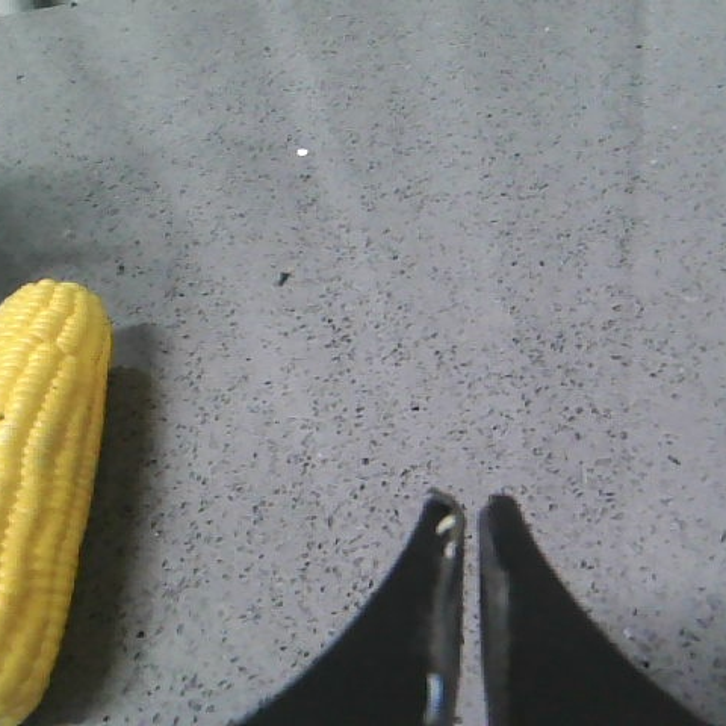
the yellow corn at (46,341) side relative to gripper (left/right): Left.
tool tip to the yellow corn at (46,341) along axis: 141 mm.
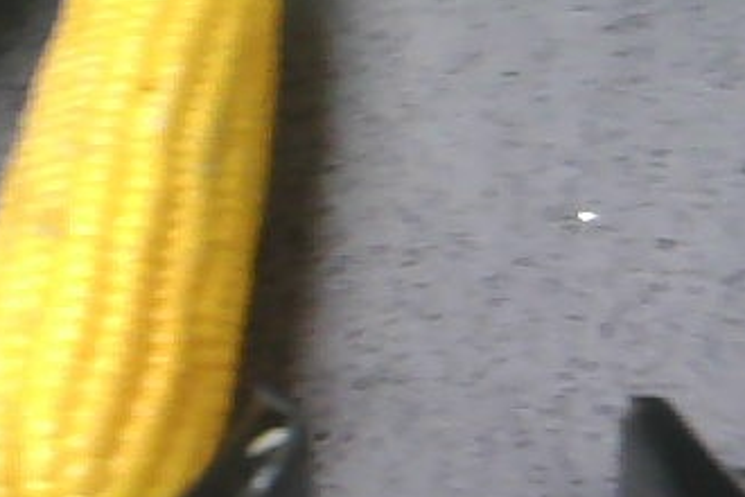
the yellow corn at (86,389) side relative to gripper (left/right): Left.
tool tip to the yellow corn at (86,389) along axis: 66 mm.
